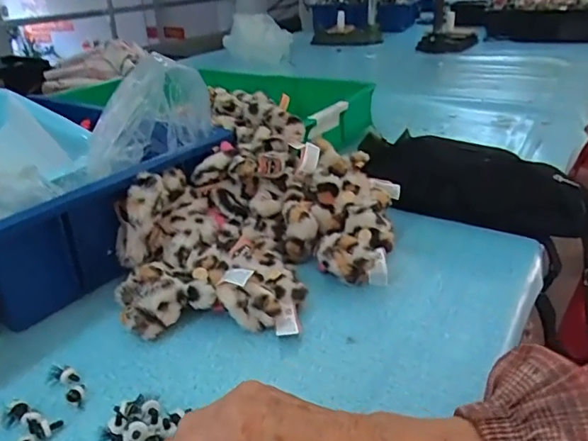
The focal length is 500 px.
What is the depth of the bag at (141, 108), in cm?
55.2
